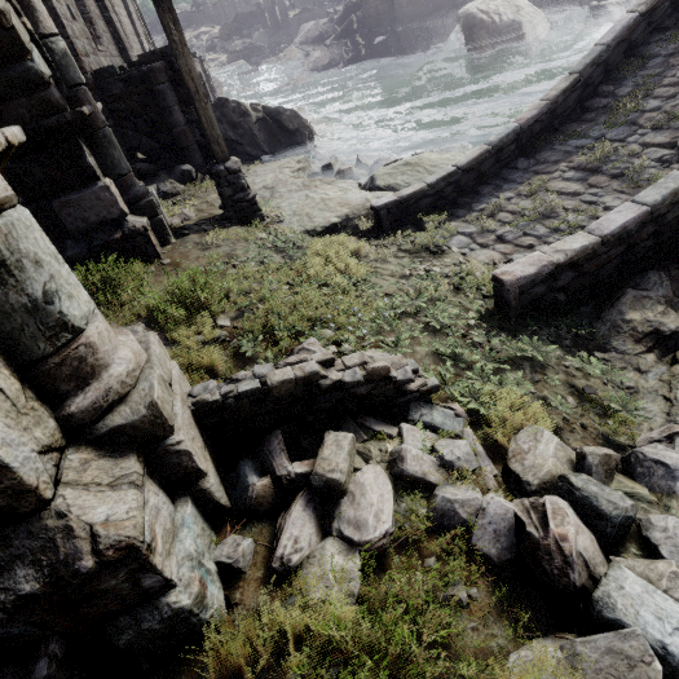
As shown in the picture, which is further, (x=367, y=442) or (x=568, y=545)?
(x=367, y=442)

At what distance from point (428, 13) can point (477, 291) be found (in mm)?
42112

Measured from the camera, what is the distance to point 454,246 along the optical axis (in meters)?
7.55

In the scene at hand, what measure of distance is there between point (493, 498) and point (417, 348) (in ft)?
6.57

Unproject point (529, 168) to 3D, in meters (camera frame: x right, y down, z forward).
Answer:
(3.76, -3.41, 8.38)

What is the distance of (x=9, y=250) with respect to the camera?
77.5 inches

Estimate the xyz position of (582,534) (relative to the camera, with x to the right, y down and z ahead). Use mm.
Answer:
(1501, 1207, 2752)

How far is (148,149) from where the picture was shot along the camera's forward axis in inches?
413

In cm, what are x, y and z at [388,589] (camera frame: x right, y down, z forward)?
(29, 152, 263)

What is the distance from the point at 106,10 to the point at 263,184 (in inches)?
455

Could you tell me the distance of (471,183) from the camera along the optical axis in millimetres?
8654

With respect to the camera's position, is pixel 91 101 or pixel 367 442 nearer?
pixel 367 442

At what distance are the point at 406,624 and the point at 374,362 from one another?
74.5 inches

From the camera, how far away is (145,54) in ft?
31.0

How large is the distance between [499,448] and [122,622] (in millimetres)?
3146

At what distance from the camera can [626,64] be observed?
8269 mm

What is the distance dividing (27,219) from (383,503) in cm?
291

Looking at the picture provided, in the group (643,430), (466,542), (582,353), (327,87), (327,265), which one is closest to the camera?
(466,542)

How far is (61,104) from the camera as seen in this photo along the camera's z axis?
17.5 feet

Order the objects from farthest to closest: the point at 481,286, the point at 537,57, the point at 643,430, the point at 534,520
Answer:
the point at 537,57 → the point at 481,286 → the point at 643,430 → the point at 534,520

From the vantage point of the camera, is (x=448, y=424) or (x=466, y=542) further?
(x=448, y=424)

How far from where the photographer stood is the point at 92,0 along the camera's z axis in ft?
47.9

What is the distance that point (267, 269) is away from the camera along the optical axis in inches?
260
